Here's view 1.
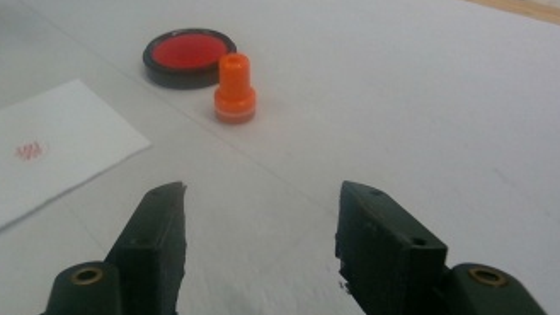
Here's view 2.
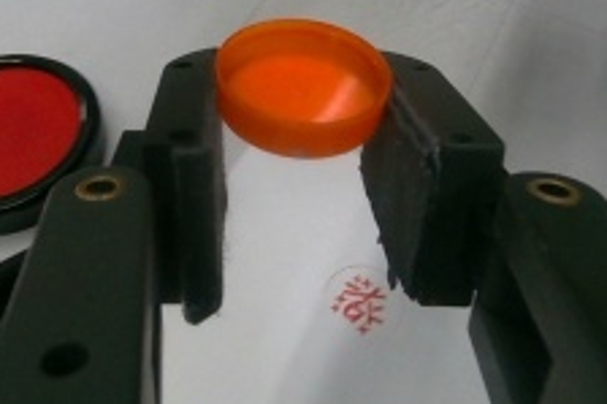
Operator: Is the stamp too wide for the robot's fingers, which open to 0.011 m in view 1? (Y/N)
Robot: Y
